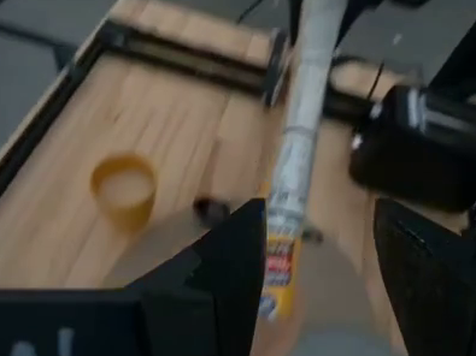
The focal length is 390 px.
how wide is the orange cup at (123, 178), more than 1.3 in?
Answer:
Yep.
